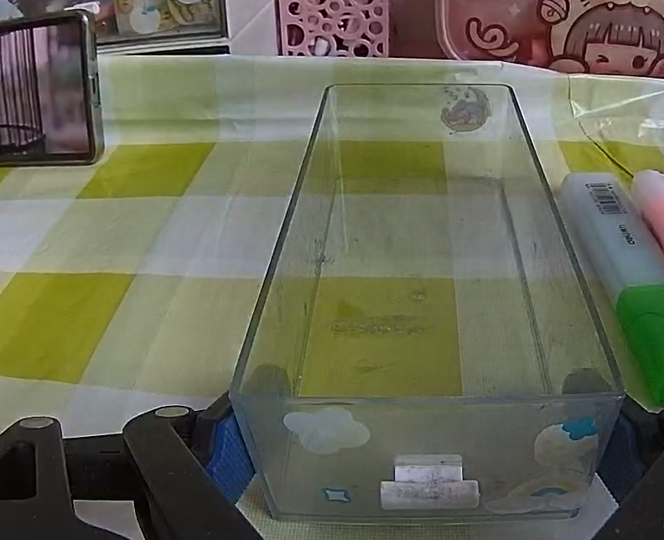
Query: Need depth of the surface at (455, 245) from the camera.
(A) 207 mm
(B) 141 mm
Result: A
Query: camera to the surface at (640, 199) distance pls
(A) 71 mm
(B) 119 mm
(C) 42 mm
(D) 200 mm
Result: D
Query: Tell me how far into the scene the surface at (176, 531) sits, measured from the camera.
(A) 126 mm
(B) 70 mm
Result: B
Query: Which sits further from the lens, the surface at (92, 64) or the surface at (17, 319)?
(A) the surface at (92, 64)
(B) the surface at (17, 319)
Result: A
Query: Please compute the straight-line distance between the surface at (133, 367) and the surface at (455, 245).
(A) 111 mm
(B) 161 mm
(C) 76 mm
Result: A
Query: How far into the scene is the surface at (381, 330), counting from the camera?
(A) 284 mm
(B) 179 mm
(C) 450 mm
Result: B
